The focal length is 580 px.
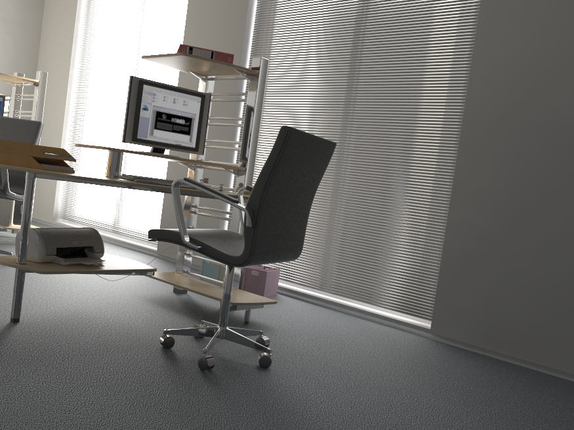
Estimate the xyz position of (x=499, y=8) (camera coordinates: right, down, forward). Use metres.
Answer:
(1.25, -1.22, 3.47)

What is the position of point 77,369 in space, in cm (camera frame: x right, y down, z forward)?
(-81, 60, 222)

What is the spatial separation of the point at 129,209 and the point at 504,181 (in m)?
3.94

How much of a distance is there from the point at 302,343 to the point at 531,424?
1.17 metres

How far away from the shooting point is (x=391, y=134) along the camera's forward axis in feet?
13.0

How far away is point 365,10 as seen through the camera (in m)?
4.16

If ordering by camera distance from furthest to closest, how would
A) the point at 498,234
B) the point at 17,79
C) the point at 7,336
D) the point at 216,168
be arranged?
1. the point at 17,79
2. the point at 216,168
3. the point at 498,234
4. the point at 7,336

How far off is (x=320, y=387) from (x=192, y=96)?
191cm

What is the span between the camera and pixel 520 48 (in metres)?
3.38

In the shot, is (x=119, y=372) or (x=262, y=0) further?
(x=262, y=0)

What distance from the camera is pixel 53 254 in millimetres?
2883

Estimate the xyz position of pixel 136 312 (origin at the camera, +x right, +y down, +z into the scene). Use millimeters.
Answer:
(-845, 545, 3232)

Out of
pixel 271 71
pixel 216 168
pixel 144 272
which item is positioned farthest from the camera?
pixel 271 71

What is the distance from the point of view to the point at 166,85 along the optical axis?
11.1 ft

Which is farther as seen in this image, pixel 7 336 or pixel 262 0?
pixel 262 0

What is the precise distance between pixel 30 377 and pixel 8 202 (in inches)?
135

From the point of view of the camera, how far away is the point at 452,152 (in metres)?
3.69

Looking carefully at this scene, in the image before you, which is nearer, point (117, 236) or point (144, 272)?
point (144, 272)

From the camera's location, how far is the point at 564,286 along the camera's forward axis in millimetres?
3161

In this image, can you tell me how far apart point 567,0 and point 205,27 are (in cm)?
300

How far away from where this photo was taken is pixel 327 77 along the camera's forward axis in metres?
4.34

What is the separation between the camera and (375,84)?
407 cm

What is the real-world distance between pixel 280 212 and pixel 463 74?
1.84m
